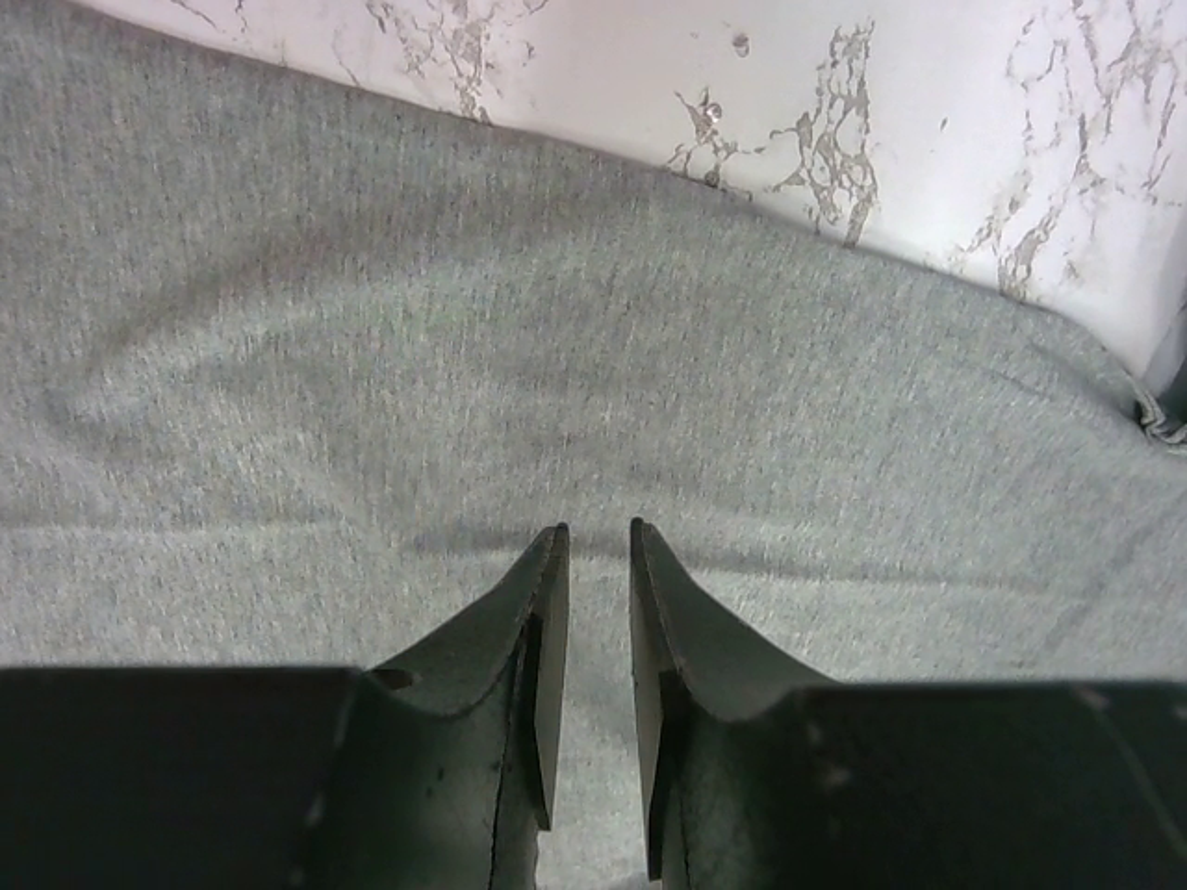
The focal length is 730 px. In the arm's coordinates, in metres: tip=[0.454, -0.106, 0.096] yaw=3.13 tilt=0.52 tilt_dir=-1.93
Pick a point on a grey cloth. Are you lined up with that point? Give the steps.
Grey cloth: at (336, 338)
Where the gripper would land: (548, 409)
Offset right in the picture ≈ -0.059 m
Offset up in the picture ≈ 0.026 m
Picture right, in the arm's axes = (cos(yaw), sin(yaw)) = (cos(3.13), sin(3.13)) = (-1.000, 0.012)
Picture up, in the arm's axes = (-sin(yaw), cos(yaw)) = (-0.012, -1.000)
Move = offset right × picture right + offset up × picture up = -0.059 × (-1.000, 0.012) + 0.026 × (-0.012, -1.000) = (0.059, -0.027) m
New position = tip + move = (0.454, -0.106) + (0.059, -0.027) = (0.513, -0.133) m
Distance to move = √(0.059² + (-0.027)²) = 0.065 m
Lined up (within 0.02 m)? 0.065 ≥ 0.02, so no
